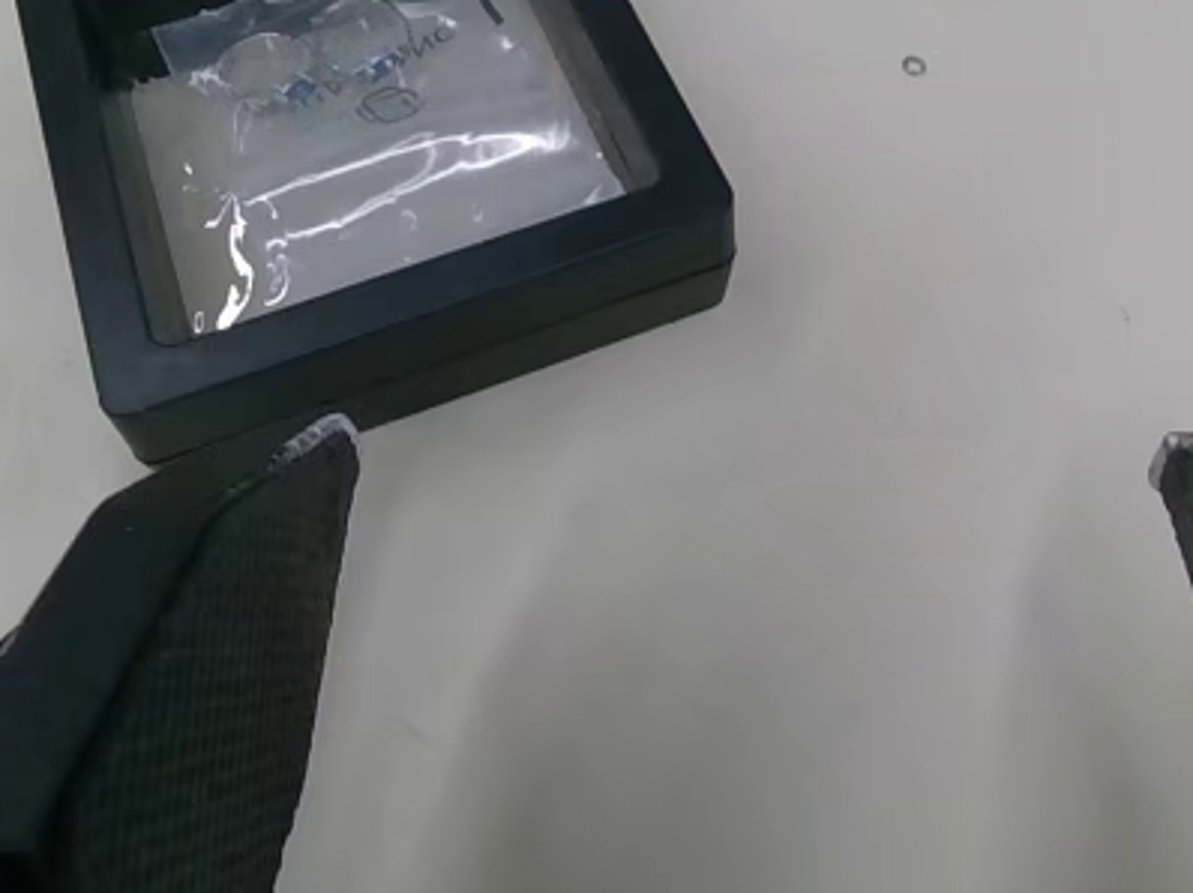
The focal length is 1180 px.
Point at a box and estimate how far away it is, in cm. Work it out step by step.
Position in the image: (544, 235)
Edges: (64, 225), (664, 68)
Size in the image = √((664 − 64)² + (225 − 68)²) = 620 px
Real size ≈ 6.8 cm
Distance from the camera = focal length × real size / size in the image = 1180 × 6.8 / 620 = 12.9 cm
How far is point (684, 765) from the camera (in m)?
0.12
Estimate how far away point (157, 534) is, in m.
0.07
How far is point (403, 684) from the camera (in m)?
0.12
